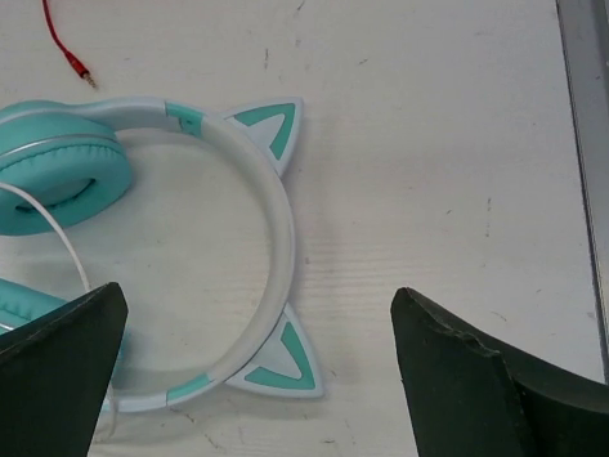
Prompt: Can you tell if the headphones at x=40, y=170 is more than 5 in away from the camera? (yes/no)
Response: yes

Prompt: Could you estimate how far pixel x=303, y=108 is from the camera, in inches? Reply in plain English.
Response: Seen from the camera, pixel x=303, y=108 lies at a depth of 12.4 in.

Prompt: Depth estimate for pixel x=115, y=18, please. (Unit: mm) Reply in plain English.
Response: The camera is separated from pixel x=115, y=18 by 352 mm.

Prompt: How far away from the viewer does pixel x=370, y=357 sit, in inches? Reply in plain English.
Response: Relative to the camera, pixel x=370, y=357 sits at a depth of 11.2 in.

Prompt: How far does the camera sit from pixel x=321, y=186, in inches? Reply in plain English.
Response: Pixel x=321, y=186 is at a depth of 12.3 in.

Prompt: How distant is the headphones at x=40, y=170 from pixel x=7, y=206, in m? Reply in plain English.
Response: The real-world distance between pixel x=7, y=206 and the headphones at x=40, y=170 is approximately 0.029 m.

